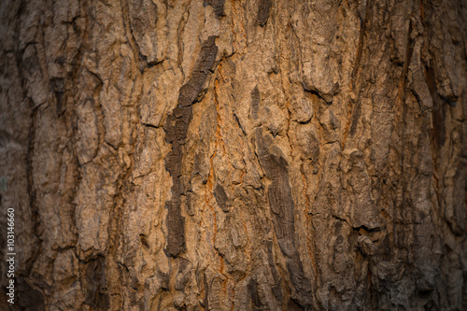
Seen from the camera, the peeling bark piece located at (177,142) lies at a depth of 43.4 cm.
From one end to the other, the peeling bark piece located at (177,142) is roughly 20.0 cm.
